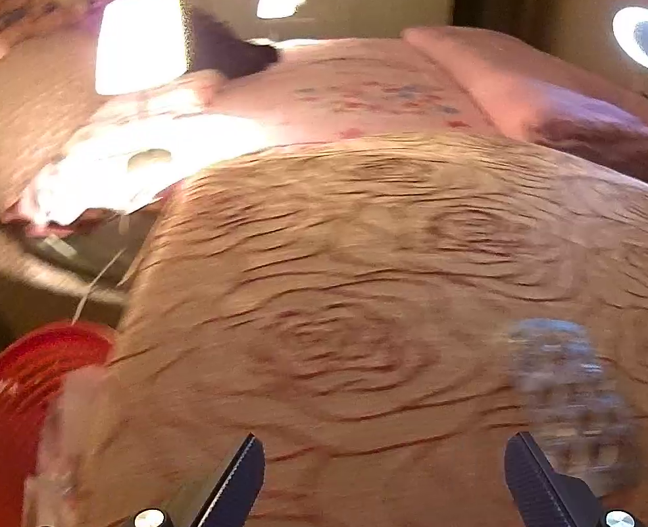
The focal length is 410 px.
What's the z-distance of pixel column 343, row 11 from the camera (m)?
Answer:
Depth: 3.020 m.
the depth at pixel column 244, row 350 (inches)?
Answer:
Maybe 7.2 in.
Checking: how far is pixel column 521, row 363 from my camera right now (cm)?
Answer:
I'd say 17.1 cm.
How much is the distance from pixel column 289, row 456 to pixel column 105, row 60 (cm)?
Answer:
Around 75.5 cm.
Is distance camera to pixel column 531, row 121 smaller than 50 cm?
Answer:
no
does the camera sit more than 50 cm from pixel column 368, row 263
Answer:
no
